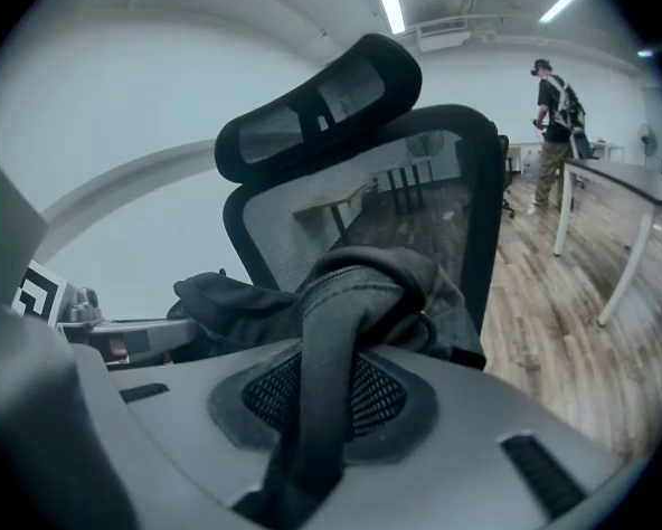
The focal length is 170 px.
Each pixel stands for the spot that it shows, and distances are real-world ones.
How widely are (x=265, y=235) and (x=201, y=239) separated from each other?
0.852 metres

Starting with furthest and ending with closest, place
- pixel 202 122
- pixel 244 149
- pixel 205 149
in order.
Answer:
pixel 205 149 → pixel 202 122 → pixel 244 149

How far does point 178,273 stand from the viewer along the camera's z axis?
75.5cm

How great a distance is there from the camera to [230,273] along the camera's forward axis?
3.416ft

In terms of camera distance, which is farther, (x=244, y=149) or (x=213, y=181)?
(x=213, y=181)

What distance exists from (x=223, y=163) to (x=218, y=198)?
0.946 metres

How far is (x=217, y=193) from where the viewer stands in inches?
37.74

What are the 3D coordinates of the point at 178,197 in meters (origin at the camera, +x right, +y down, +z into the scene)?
(-0.909, -0.399, 0.749)

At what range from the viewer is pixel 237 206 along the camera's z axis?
1.071 feet

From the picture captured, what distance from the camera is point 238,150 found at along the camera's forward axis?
24.9cm

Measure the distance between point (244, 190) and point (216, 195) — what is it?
93.1 cm

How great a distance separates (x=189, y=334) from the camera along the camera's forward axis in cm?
11.9

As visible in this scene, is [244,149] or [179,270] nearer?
[244,149]

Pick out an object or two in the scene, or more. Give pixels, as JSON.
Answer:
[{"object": "person", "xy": [551, 114]}, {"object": "headrest", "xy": [318, 97]}, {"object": "table", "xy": [637, 181]}, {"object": "thicker strap", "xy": [328, 356]}]

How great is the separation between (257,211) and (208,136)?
1.020 metres

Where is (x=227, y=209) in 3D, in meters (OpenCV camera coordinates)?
(-0.232, -0.124, 0.331)

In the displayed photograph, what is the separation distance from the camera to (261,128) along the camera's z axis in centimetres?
23.5

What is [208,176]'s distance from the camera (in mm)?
896
